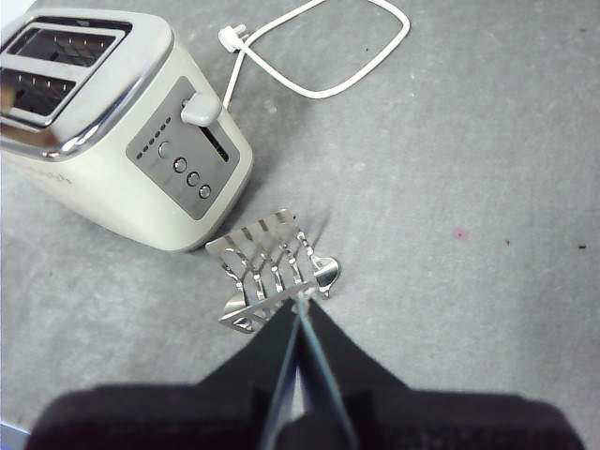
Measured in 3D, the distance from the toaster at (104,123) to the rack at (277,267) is 19.2 centimeters.
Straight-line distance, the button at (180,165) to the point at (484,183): 27.0 centimeters.
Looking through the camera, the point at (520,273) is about 33.7 centimeters away.
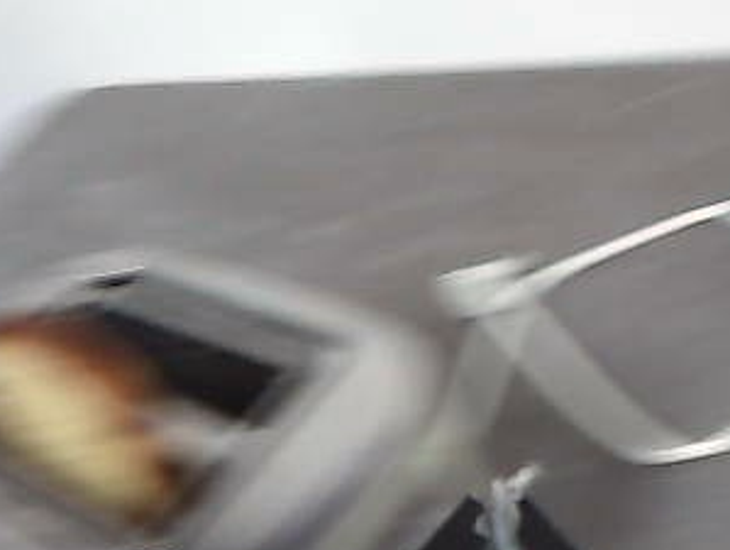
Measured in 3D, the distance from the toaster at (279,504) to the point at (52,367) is 11.5 centimeters.
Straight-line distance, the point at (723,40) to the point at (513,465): 38.3 centimeters.
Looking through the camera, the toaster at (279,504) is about 39.6 centimeters away.
